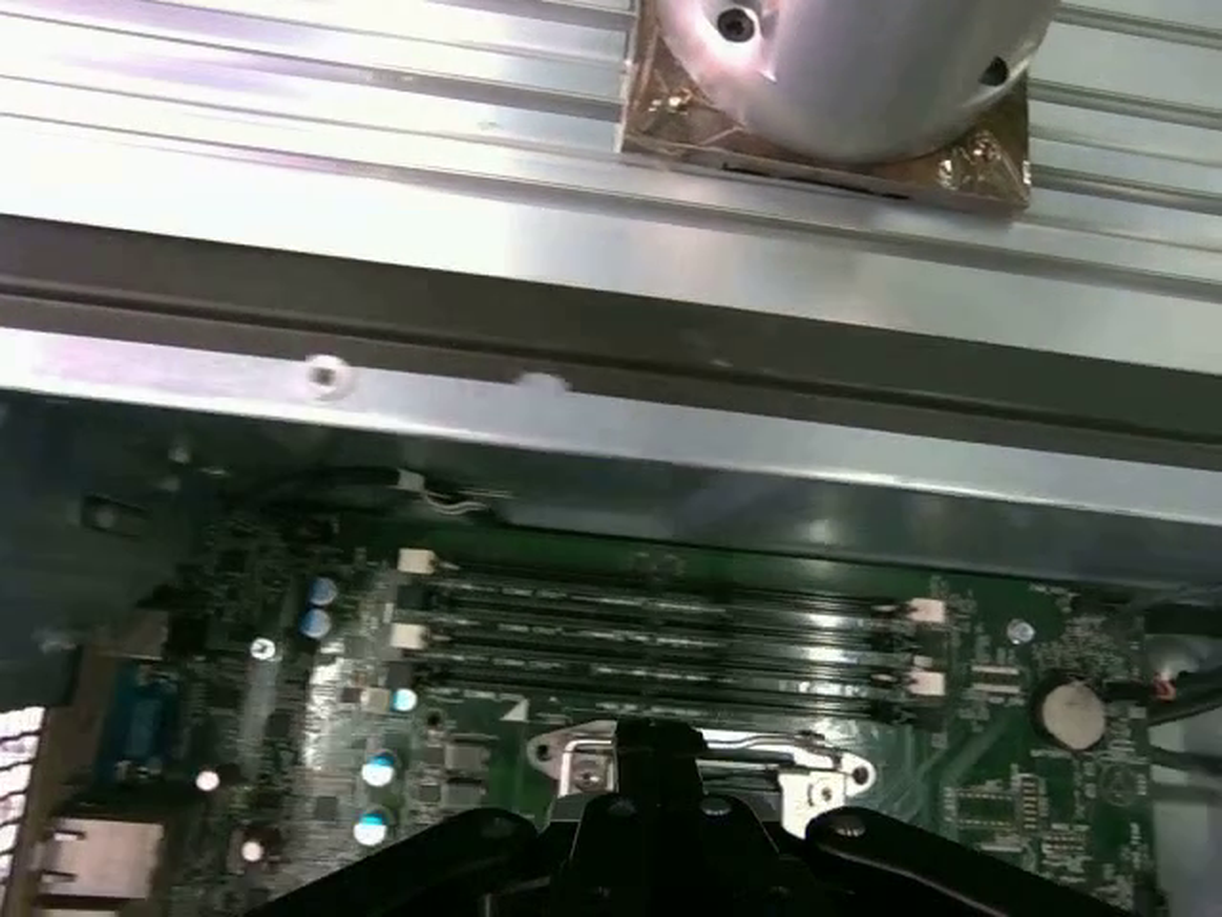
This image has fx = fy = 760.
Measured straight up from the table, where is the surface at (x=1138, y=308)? ~0 centimeters
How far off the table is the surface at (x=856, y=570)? ~3 centimeters
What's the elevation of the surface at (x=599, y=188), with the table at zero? ~0 centimeters
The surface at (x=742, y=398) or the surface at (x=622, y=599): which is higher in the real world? The surface at (x=742, y=398)
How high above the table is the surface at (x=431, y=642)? ~4 centimeters
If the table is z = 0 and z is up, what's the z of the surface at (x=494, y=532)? ~3 centimeters
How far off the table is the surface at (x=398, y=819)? ~4 centimeters
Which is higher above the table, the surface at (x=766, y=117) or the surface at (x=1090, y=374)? The surface at (x=1090, y=374)
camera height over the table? ~26 centimeters
